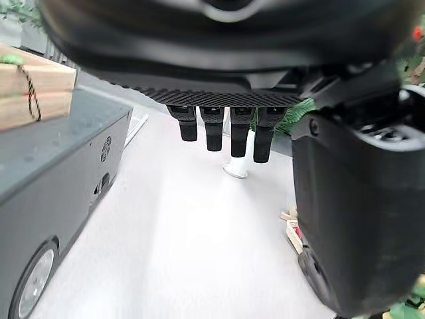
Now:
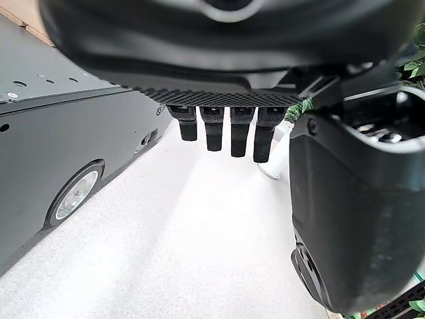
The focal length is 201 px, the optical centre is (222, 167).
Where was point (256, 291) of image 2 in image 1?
[254, 300]
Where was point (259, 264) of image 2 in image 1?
[250, 271]
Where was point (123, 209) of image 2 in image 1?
[94, 273]
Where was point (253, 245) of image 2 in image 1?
[239, 254]
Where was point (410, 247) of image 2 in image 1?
on the gripper
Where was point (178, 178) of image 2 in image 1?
[146, 214]
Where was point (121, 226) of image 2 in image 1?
[97, 294]
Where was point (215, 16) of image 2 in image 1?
on the gripper
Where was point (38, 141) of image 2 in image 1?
out of view
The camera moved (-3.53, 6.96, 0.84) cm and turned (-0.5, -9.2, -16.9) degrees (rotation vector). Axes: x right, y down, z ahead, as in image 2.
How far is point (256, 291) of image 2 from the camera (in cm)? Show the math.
Match in image 1: (254, 300)
Lens distortion: small
With the camera's turn undone = (254, 300) rotated by (0.5, 9.2, 16.9) degrees = (246, 309)
Parallax in y = 309 − 291 = 18 px
Pixels from centre = 309 − 167 = 142 px
Depth = (focal length × move down − pixels from centre × move ahead) / parallax = (201 × 6.96 − 142 × 0.84) / 18 = (1398.96 − 119.28) / 18 = 1279.68 / 18 = 71.1 cm
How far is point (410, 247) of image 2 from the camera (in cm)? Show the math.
Match in image 1: it moves with the camera, so can't triangulate
Depth by eye ≈ 6.3 cm
